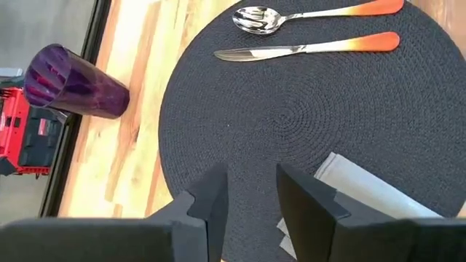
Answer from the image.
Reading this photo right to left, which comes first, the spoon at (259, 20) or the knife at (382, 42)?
the knife
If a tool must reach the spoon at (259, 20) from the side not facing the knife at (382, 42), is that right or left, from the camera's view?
left
